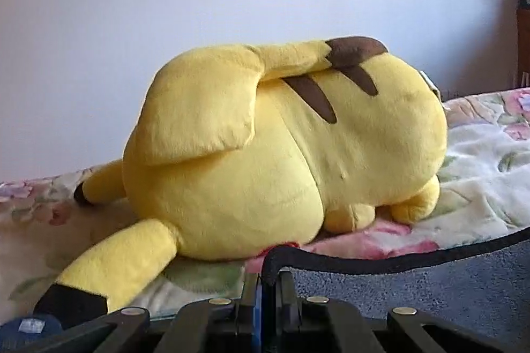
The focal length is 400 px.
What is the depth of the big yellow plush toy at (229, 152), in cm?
41.7
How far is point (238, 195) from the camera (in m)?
0.385
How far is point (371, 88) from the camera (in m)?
0.424
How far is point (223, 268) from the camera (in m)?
0.398
